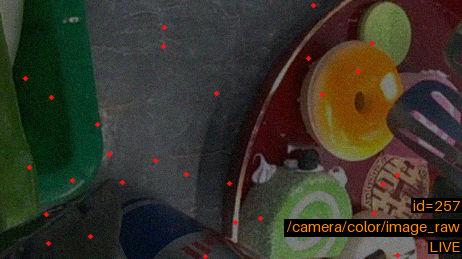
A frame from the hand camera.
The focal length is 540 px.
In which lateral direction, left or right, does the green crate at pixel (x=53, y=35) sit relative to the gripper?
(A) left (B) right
(A) left
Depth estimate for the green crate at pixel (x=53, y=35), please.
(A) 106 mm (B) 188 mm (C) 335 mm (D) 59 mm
(B) 188 mm
